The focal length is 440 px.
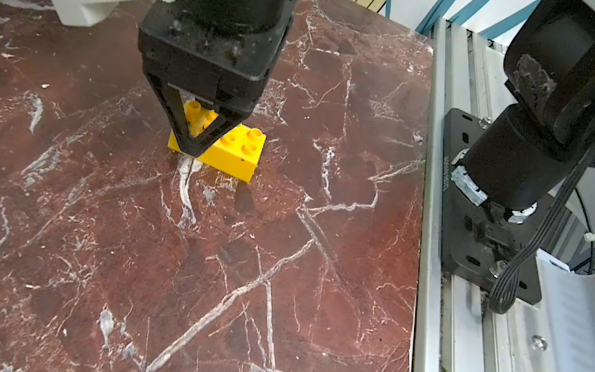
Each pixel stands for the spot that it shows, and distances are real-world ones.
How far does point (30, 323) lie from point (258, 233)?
0.15 m

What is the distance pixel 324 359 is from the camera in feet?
0.83

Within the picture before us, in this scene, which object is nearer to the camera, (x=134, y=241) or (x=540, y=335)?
(x=134, y=241)

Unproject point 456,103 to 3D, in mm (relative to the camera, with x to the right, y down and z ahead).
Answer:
(160, -79, 518)

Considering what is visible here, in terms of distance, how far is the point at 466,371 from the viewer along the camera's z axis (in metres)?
0.29

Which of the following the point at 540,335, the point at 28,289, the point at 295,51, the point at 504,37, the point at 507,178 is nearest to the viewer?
the point at 28,289

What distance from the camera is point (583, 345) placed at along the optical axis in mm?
346

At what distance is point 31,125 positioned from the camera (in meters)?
0.27

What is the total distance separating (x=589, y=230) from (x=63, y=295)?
17.31 inches

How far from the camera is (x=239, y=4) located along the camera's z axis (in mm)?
214

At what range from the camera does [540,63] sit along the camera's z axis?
32.7cm

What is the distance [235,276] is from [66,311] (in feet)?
0.33

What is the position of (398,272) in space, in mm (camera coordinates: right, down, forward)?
(67, 58, 323)

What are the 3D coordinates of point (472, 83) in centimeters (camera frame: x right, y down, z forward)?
(18.9, -10.6, 56.4)

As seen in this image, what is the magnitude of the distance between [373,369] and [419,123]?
265mm

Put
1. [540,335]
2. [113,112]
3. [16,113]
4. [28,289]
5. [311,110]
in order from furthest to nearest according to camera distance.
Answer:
[311,110], [540,335], [113,112], [16,113], [28,289]

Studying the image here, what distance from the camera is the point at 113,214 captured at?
251 mm

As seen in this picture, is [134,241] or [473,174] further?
[473,174]

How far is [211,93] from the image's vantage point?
0.735ft

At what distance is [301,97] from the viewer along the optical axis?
0.41 meters

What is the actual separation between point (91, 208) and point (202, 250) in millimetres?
73

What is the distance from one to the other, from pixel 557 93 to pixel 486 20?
1.270 feet

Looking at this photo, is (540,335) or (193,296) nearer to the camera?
(193,296)
